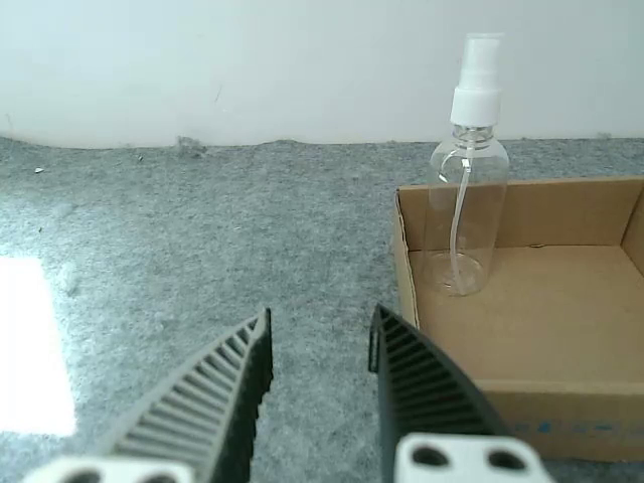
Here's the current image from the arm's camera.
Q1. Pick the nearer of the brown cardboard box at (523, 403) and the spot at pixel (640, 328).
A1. brown cardboard box at (523, 403)

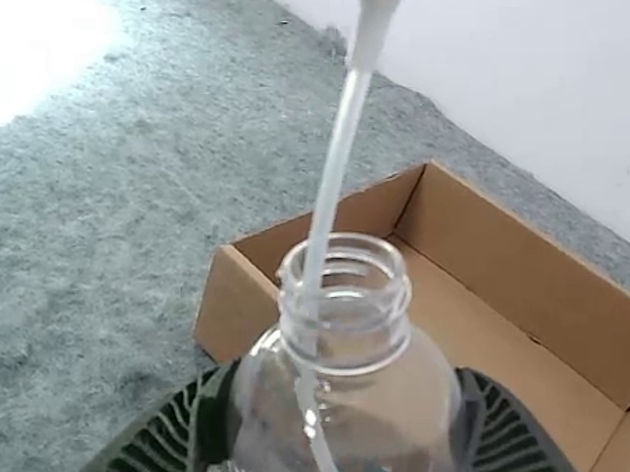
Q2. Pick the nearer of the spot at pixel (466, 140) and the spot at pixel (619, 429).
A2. spot at pixel (619, 429)

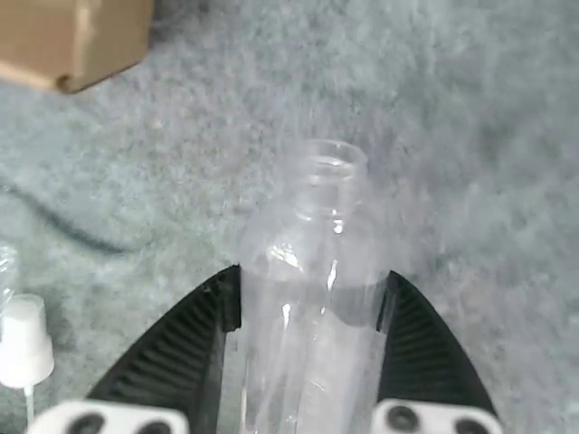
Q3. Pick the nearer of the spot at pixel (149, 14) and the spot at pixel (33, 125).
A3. spot at pixel (149, 14)

